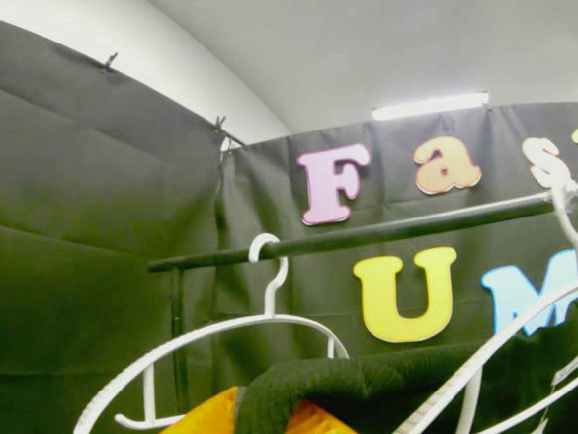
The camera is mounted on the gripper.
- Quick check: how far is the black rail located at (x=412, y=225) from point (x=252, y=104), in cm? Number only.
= 243.7
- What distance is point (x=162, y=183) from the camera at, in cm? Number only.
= 105.2
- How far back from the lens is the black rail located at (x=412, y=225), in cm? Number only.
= 27.1
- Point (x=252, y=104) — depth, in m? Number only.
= 2.430
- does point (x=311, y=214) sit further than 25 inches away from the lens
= yes
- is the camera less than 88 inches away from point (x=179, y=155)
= yes
